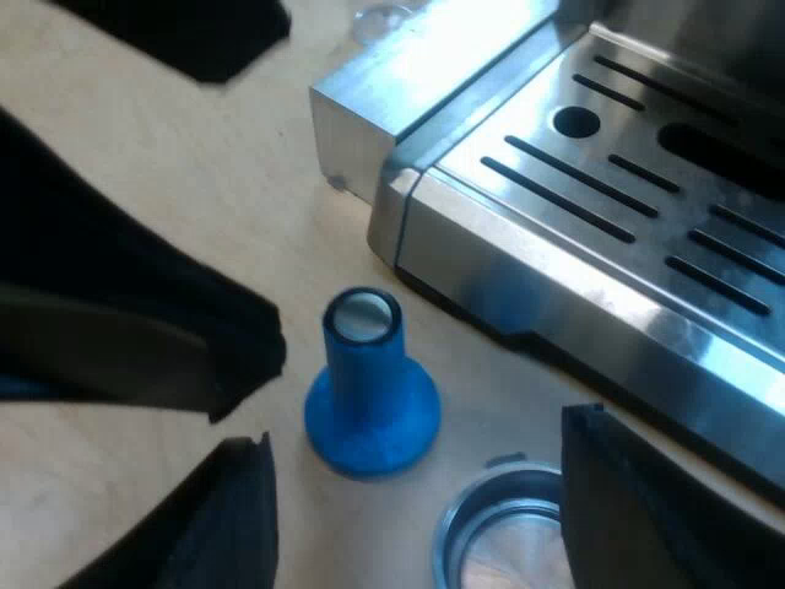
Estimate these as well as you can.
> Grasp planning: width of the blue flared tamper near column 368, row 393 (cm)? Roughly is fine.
Approximately 5cm.
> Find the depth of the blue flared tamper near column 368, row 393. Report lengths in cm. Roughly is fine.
Approximately 24cm.
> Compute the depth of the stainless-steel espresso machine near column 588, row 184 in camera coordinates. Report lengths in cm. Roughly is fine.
Approximately 28cm.
